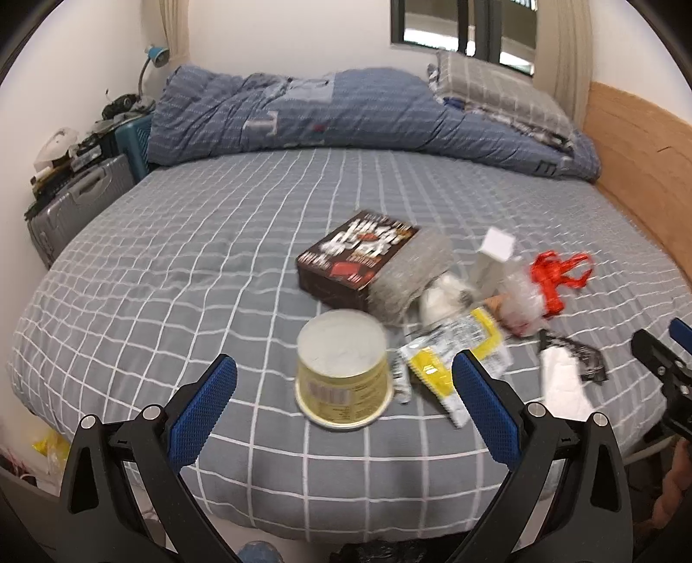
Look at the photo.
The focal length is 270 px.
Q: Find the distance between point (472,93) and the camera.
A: The depth of point (472,93) is 72.0 cm.
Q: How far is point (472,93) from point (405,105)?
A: Going straight from point (472,93) to point (405,105) covers 31.1 cm.
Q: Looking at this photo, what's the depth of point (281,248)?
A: The camera depth at point (281,248) is 38.2 cm.
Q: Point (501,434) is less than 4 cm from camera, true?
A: Nope.
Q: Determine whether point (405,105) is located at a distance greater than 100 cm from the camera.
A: Nope.
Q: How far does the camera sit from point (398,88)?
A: Point (398,88) sits 71.5 cm from the camera.
